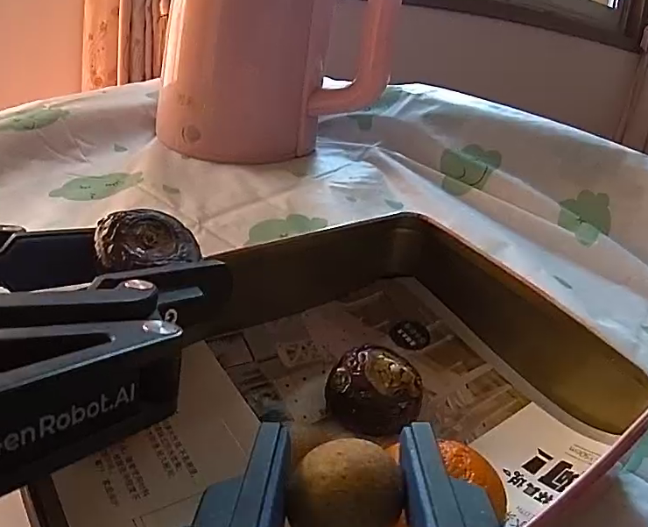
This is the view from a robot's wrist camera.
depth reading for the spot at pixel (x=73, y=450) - 7.8 centimeters
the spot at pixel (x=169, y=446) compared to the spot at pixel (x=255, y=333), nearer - The spot at pixel (x=169, y=446)
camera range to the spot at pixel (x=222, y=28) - 36.9 centimeters
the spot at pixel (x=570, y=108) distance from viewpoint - 182.2 centimeters
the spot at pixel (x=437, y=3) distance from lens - 131.5 centimeters
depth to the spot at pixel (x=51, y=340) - 8.4 centimeters
